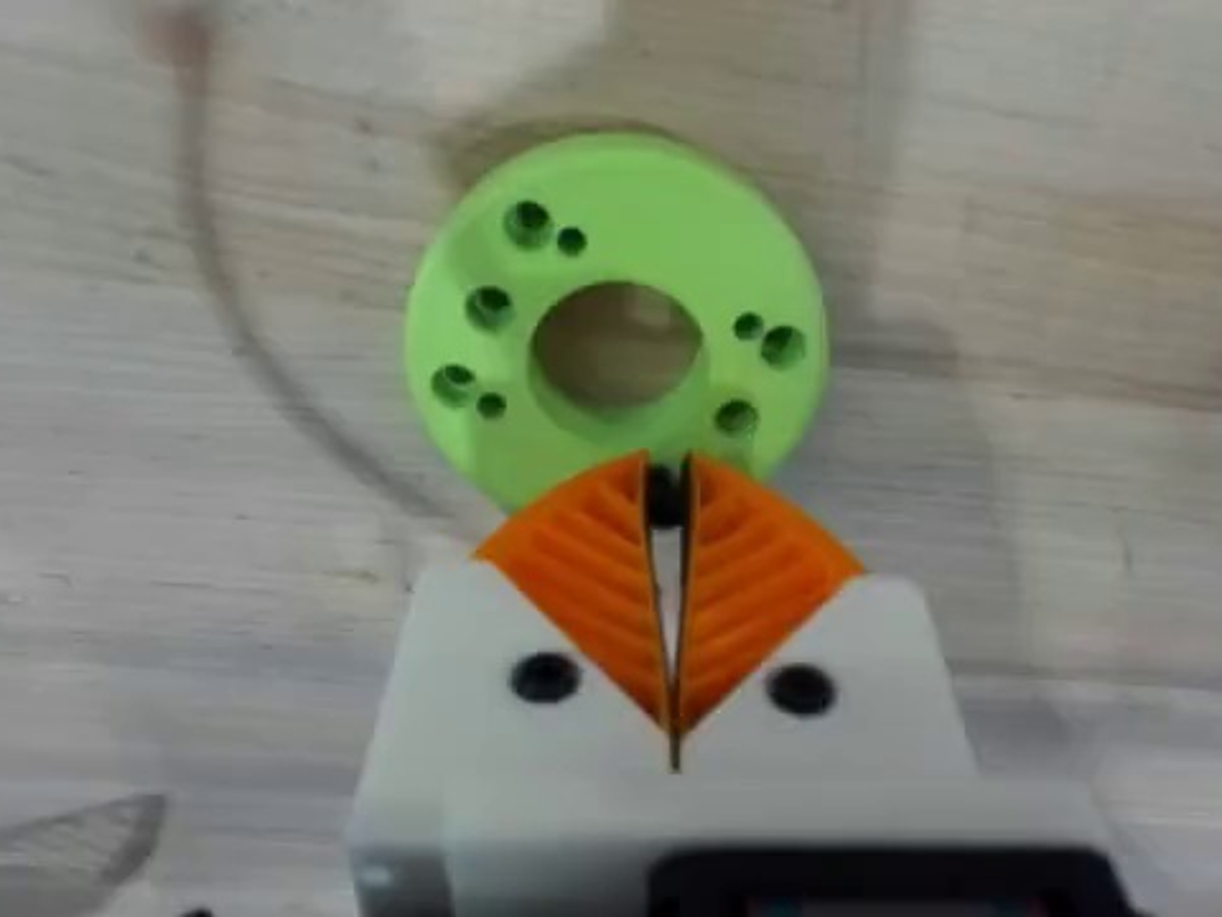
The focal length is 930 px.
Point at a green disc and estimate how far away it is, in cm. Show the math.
Location: (614, 207)
Opposite edges: (407, 340), (818, 286)
Span in pixels = sqrt((818 - 407)**2 + (340 - 286)**2) = 415 px
Actual span ~ 8.5 cm
Distance = focal length * actual span / span in pixels = 930 * 8.5 / 415 = 19.0 cm
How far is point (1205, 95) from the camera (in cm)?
19.2
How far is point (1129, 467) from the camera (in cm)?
23.5
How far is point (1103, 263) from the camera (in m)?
0.209
